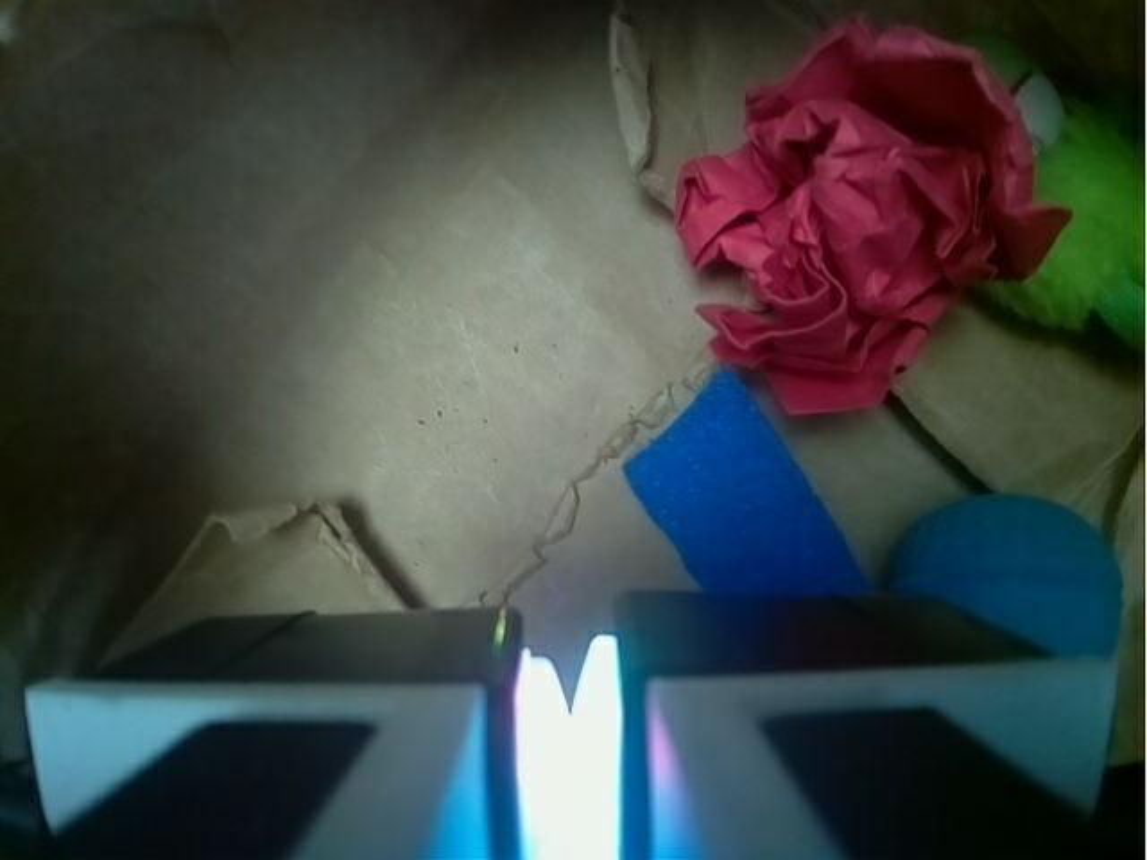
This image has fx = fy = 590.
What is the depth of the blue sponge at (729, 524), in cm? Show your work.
True size ≈ 3.1 cm
Edges: (682, 557), (804, 475)
Size in the image = √((804 − 682)² + (557 − 475)²) = 147 px
Distance from the camera = focal length × true size ÷ size in the image = 590 × 3.1 ÷ 147 = 12.4 cm
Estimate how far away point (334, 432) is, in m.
0.134
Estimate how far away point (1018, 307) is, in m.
0.110
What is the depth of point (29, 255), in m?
0.092
